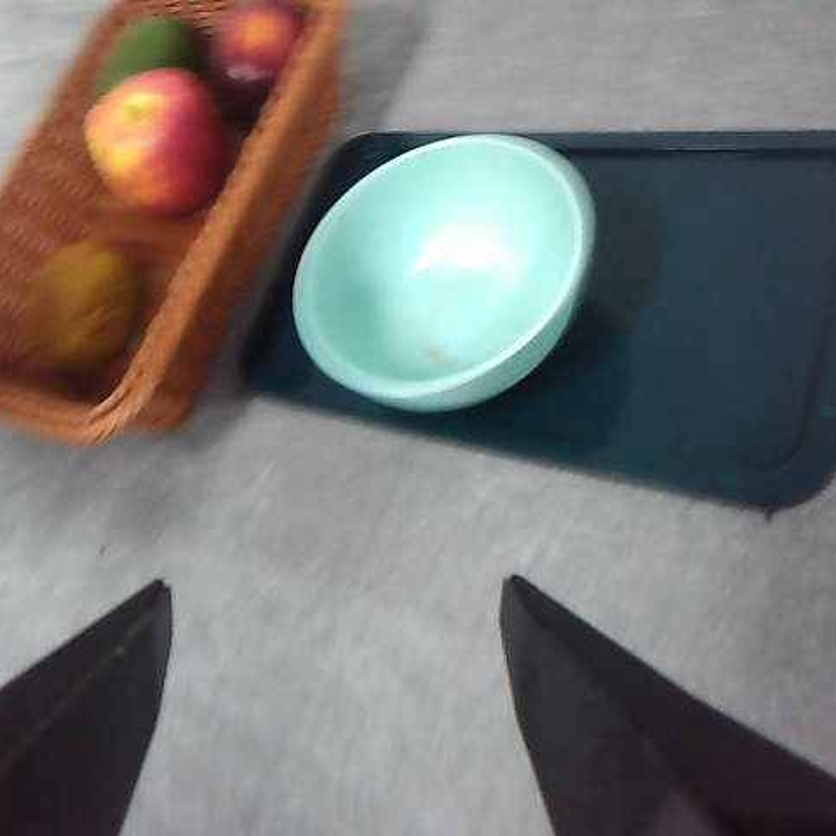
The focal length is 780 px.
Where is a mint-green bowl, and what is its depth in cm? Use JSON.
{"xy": [444, 269], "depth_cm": 37.5}
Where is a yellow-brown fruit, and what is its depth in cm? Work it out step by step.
Position in the image: (87, 302)
Edges: (81, 242), (81, 366)
Size in the image = 366 − 242 = 124 px
Actual size ≈ 7.0 cm
Distance from the camera = focal length × actual size / size in the image = 780 × 7.0 / 124 = 44.0 cm
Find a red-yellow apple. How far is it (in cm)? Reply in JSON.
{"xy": [157, 141], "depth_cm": 41.8}
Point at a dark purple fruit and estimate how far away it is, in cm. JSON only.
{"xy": [258, 39], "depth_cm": 41.6}
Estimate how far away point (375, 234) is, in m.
0.365
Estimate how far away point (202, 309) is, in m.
0.392
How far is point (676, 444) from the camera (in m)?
0.299
